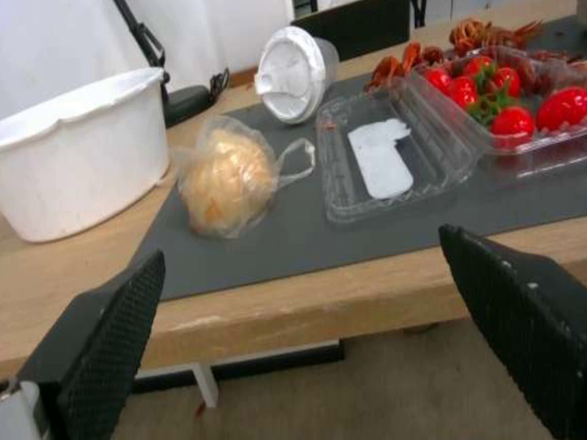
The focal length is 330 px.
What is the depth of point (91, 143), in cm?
33.2
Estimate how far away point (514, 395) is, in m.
0.939
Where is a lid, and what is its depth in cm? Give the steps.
Pixel: (289, 78)
Edge pixels: (259, 64), (324, 85)
Span in pixels = sqrt((324 - 259)**2 + (85 - 64)**2) = 68 px
True span ~ 8.6 cm
Distance from the camera = focal length * true span / span in pixels = 330 * 8.6 / 68 = 41.7 cm
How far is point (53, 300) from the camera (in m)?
0.280
